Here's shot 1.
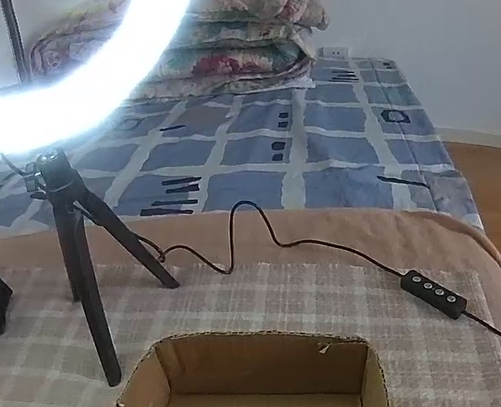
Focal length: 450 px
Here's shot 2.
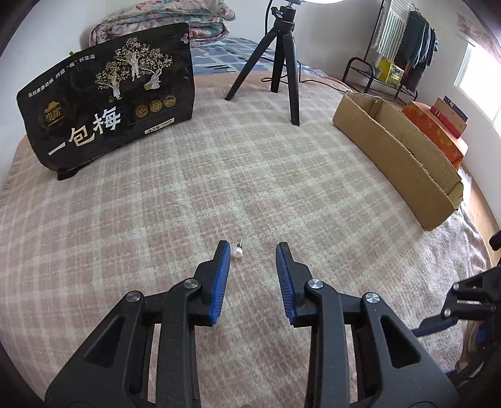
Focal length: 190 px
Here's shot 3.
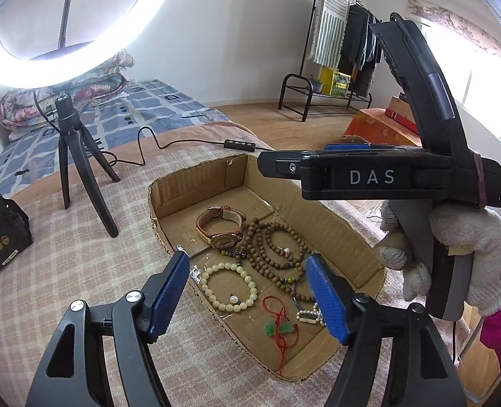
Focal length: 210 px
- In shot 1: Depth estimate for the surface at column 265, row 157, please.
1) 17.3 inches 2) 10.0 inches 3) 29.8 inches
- 3
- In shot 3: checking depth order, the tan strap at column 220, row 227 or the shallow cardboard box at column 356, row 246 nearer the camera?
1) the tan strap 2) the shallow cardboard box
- 2
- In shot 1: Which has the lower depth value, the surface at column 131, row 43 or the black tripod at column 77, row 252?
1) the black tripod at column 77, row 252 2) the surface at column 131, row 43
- 2
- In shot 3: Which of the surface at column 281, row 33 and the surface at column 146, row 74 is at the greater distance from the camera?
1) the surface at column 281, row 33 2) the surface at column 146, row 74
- 1
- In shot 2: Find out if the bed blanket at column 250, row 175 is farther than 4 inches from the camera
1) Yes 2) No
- 1
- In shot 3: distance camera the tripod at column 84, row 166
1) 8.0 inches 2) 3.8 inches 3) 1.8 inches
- 1
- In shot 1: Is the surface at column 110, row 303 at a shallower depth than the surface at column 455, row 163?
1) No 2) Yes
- 2
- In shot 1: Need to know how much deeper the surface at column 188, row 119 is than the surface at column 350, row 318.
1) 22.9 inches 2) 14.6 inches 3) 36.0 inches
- 1
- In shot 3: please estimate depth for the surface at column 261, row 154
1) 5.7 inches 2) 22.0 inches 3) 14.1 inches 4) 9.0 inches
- 1
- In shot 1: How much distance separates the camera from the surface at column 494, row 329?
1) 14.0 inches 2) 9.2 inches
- 1
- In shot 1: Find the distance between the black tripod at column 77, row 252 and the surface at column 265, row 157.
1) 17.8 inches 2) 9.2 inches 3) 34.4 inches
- 1
